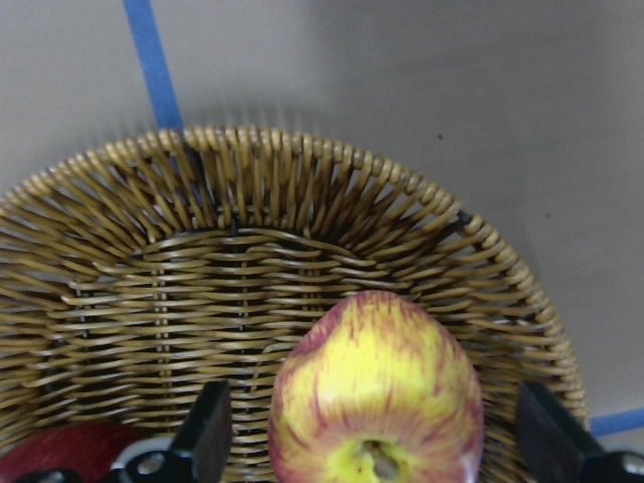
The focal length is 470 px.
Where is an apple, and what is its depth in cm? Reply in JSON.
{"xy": [376, 401], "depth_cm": 12.4}
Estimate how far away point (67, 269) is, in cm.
17.5
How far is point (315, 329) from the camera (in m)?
0.150
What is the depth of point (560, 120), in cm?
18.3
